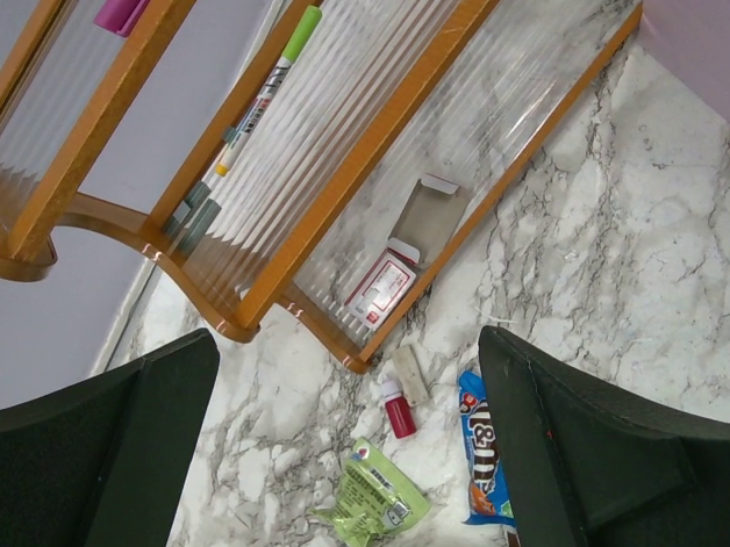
- farther one between point column 49, row 229 and point column 527, row 383: point column 49, row 229
- direct distance point column 387, row 400–point column 49, row 229 (mm): 295
- point column 387, row 400 camera depth (mm): 415
- point column 514, row 463 range from camera (mm): 115
